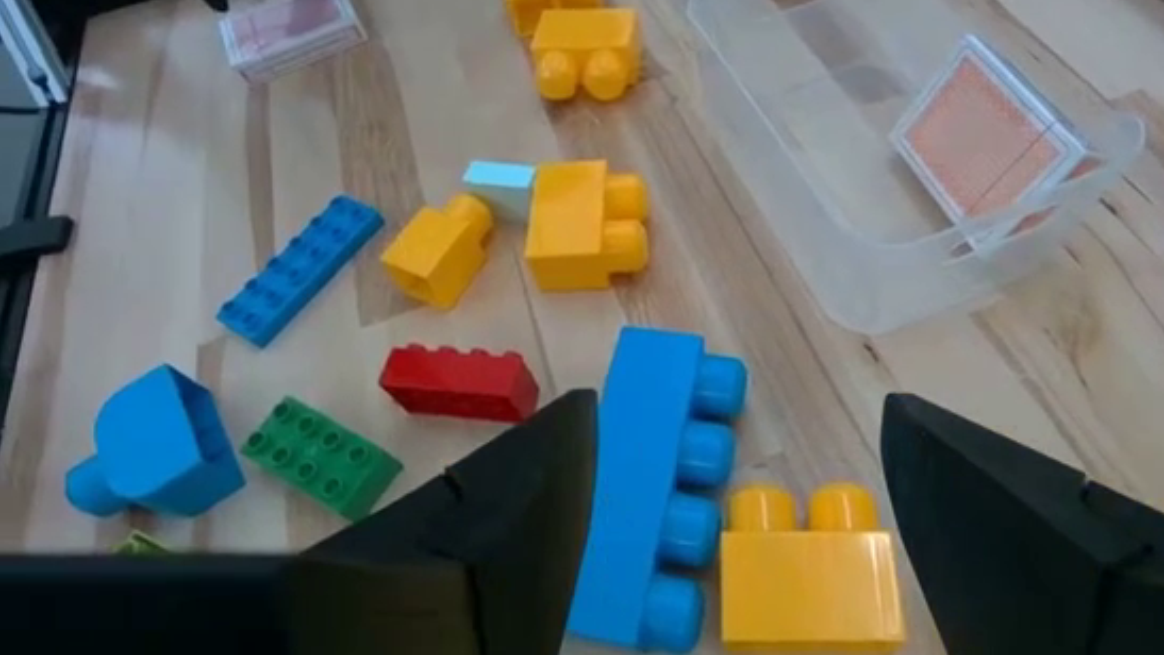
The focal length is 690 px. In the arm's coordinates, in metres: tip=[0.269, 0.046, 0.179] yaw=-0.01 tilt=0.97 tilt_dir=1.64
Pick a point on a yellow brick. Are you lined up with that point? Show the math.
Yellow brick: pixel (801, 575)
Where the gripper would land if lowered straight down: (759, 617)
Offset right in the image ≈ 0.016 m
Offset up in the image ≈ 0.013 m
Image right, in the arm's axes = (cos(yaw), sin(yaw)) = (cos(-0.01), sin(-0.01)) = (1.000, -0.010)
Image up, in the arm's axes = (-sin(yaw), cos(yaw)) = (0.010, 1.000)
Move = offset right × image right + offset up × image up = 0.016 × (1.000, -0.010) + 0.013 × (0.010, 1.000) = (0.016, 0.013) m
New position = tip + move = (0.269, 0.046) + (0.016, 0.013) = (0.285, 0.059) m
Distance to move = √(0.016² + 0.013²) = 0.021 m
Lined up (within 0.02 m)? 0.021 ≥ 0.02, so no
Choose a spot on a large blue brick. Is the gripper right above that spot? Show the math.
Large blue brick: pixel (650, 479)
Where the gripper would land if lowered straight down: (759, 617)
Offset right in the image ≈ -0.041 m
Offset up in the image ≈ 0.052 m
Image right, in the arm's axes = (cos(yaw), sin(yaw)) = (cos(-0.01), sin(-0.01)) = (1.000, -0.010)
Image up, in the arm's axes = (-sin(yaw), cos(yaw)) = (0.010, 1.000)
Move = offset right × image right + offset up × image up = -0.041 × (1.000, -0.010) + 0.052 × (0.010, 1.000) = (-0.040, 0.052) m
New position = tip + move = (0.269, 0.046) + (-0.040, 0.052) = (0.229, 0.098) m
Distance to move = √((-0.040)² + 0.052²) = 0.066 m
Lined up (within 0.02 m)? 0.066 ≥ 0.02, so no
